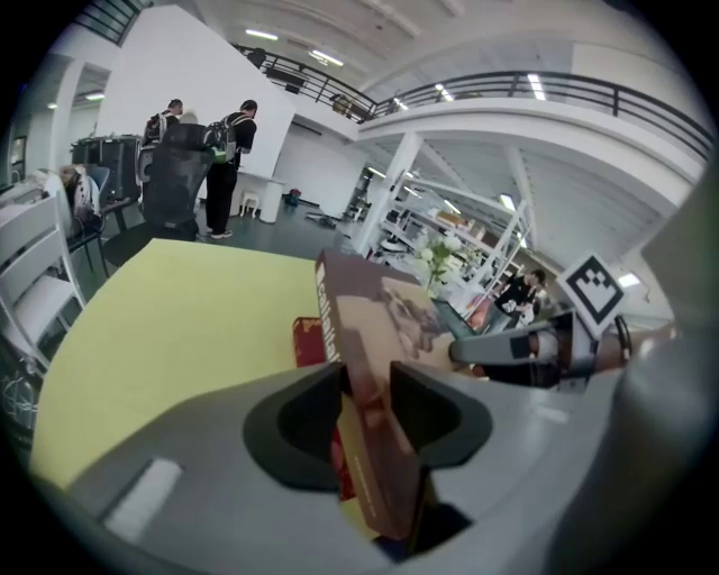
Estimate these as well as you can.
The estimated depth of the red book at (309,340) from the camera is 0.26 m.
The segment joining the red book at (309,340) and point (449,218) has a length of 1.98 m.
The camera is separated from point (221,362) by 0.20 m.
